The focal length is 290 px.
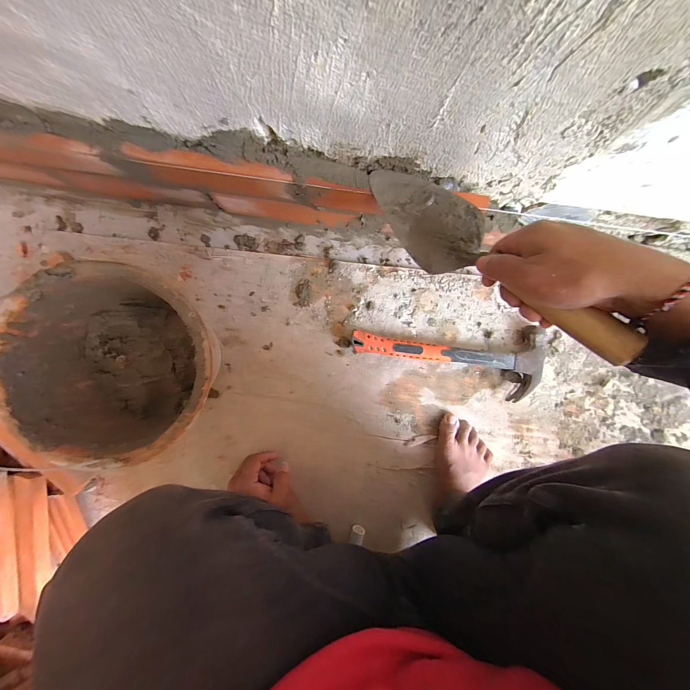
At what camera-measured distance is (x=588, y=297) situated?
0.694 ft

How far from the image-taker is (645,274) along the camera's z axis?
192 millimetres

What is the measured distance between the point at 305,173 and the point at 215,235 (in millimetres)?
230

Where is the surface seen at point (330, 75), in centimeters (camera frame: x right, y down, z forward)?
(-1.2, -21.7, 23.3)

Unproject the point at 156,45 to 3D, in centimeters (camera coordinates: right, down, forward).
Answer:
(-14.9, -23.8, 23.0)

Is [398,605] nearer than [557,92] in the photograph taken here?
No

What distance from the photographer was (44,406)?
37.7 centimetres

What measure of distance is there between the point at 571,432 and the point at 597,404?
0.063 meters

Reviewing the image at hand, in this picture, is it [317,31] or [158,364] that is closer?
[317,31]

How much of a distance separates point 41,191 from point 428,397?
0.759 meters

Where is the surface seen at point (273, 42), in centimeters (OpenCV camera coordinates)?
(-5.3, -22.3, 21.4)

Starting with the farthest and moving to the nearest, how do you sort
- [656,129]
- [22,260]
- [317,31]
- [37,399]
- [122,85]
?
[22,260] → [37,399] → [122,85] → [656,129] → [317,31]

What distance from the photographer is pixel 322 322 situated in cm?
49.9

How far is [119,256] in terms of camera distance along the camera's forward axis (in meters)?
0.487

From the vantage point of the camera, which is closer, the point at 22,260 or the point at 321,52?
the point at 321,52

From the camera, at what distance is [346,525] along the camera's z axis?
1.712 ft

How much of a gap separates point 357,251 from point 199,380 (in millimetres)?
321

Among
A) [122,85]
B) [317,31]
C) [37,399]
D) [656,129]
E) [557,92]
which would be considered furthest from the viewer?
[37,399]

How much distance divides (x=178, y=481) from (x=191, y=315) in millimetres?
351

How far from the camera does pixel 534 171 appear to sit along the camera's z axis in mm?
325

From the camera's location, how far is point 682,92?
21.5 cm

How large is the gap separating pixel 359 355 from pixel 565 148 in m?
0.358

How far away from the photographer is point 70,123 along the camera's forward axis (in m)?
0.353
